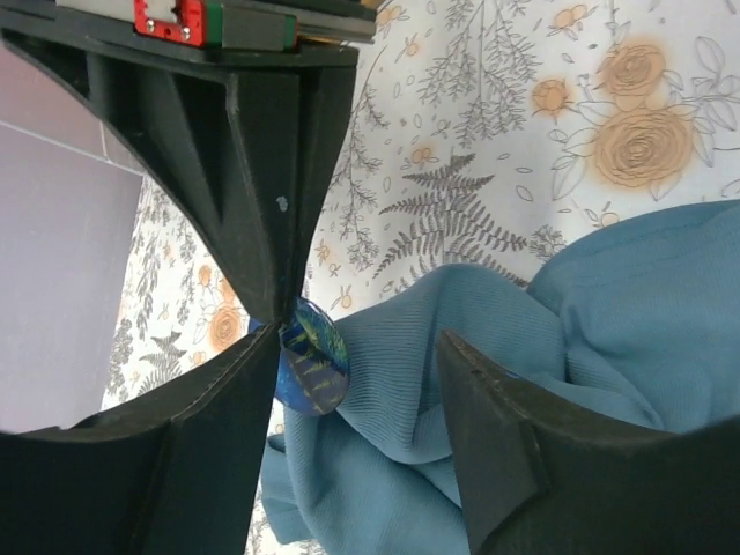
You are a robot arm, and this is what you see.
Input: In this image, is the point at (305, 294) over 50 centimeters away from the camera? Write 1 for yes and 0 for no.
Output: 0
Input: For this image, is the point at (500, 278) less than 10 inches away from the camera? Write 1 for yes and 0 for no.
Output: 1
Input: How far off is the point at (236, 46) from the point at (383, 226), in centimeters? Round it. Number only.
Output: 21
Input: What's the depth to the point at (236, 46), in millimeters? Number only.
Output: 94
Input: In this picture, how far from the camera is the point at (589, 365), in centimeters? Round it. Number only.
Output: 20
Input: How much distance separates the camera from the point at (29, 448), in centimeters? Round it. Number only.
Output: 4
